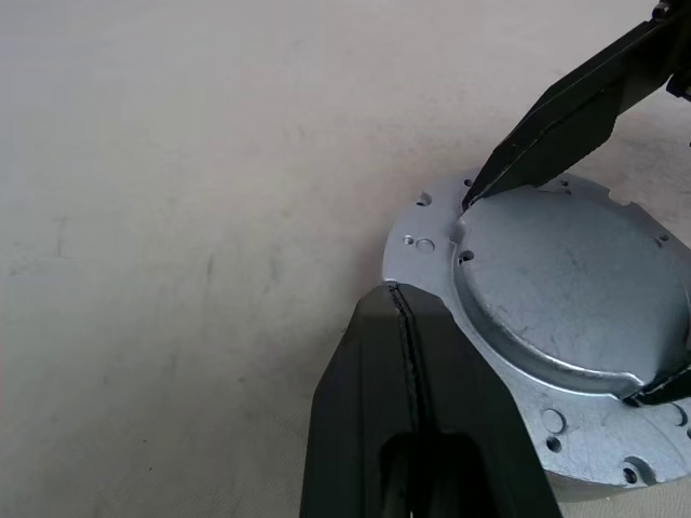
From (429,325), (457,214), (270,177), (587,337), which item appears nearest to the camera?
(429,325)

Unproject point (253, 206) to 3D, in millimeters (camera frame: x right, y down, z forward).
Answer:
(-37, -22, 167)

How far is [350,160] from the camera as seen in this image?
7.39 inches

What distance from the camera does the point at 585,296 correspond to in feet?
0.362

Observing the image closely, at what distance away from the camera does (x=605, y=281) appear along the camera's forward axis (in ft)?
0.370

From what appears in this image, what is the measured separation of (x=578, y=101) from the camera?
0.125 meters

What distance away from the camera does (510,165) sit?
0.130 metres

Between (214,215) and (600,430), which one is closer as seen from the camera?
(600,430)

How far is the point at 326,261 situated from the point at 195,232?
5.0 cm

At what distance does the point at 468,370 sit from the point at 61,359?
0.120m

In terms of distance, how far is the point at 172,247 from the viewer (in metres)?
0.152

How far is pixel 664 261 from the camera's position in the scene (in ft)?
0.385

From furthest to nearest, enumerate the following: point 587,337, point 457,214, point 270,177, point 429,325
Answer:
point 270,177
point 457,214
point 587,337
point 429,325

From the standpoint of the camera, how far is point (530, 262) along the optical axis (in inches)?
4.61

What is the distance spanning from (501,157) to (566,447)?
0.085 meters

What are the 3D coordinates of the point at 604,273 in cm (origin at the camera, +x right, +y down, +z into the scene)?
(7.0, 0.3, 11.4)

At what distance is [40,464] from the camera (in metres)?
0.107

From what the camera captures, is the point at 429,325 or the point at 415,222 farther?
the point at 415,222

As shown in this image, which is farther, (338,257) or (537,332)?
(338,257)

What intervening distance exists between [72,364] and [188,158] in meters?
0.095

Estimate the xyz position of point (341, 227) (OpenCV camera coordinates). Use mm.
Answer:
(-2, -13, 163)

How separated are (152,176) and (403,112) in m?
0.121
